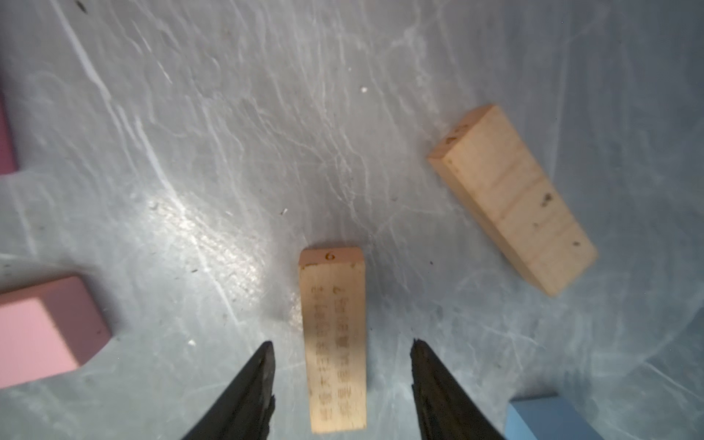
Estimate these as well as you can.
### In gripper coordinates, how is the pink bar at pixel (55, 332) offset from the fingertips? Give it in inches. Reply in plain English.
The fingertips need to go 4.0 inches to the left, 0.5 inches up and 0.0 inches back.

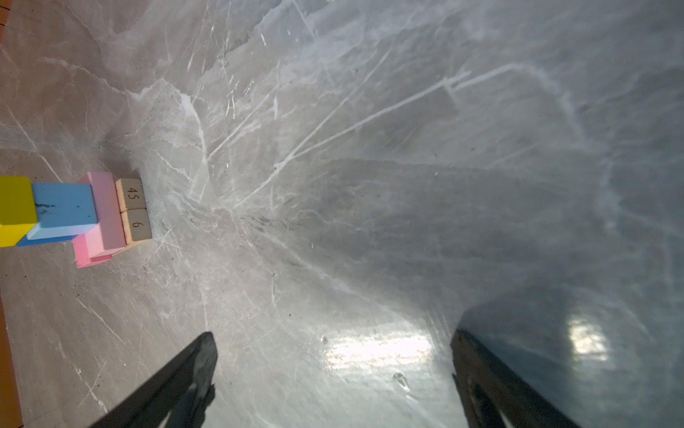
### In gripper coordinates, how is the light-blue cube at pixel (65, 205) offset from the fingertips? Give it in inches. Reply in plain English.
The fingertips need to go 7.4 inches to the left, 0.5 inches up and 3.6 inches forward.

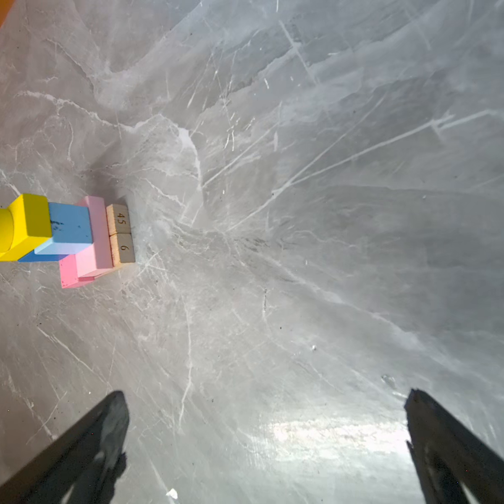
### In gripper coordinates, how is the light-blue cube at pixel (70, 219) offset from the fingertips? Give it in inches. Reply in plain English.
The fingertips need to go 5.9 inches to the left, 0.2 inches up and 5.7 inches forward.

